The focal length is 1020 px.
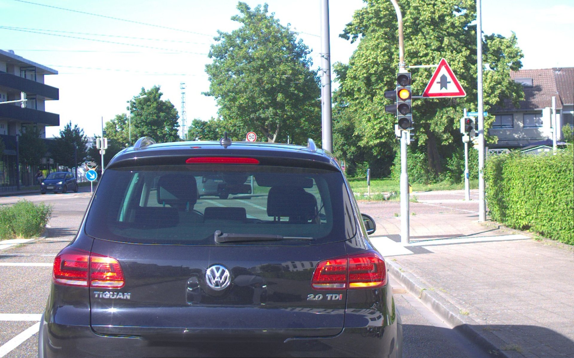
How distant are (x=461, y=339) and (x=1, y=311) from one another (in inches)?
189

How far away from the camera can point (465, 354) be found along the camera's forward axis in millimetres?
8591

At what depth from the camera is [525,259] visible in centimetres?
1553

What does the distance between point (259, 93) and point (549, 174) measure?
4940 centimetres

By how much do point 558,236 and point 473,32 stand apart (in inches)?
1314

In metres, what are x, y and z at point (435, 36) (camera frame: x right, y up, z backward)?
(7.36, 6.77, -50.22)

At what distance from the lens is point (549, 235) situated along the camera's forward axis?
776 inches

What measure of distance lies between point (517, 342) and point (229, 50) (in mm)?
61120

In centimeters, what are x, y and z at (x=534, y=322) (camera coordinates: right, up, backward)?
(229, -135, -944)

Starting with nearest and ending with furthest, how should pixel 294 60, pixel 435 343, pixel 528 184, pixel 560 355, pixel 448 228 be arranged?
pixel 560 355 < pixel 435 343 < pixel 528 184 < pixel 448 228 < pixel 294 60

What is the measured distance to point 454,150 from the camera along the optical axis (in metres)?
52.9

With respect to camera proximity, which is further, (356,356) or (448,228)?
(448,228)

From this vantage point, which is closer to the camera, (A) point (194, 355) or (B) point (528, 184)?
(A) point (194, 355)

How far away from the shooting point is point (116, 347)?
466cm

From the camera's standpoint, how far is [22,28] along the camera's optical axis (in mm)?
19581

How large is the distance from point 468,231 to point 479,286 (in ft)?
31.6

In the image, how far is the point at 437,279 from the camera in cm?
1313

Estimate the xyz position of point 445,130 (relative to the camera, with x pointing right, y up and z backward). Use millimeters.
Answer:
(7677, 2143, -49032)

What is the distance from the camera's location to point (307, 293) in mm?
4669

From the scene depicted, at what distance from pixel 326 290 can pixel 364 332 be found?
0.26m

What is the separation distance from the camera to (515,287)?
39.6 ft

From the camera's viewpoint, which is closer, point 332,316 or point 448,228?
point 332,316

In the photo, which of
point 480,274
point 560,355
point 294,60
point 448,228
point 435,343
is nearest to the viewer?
point 560,355
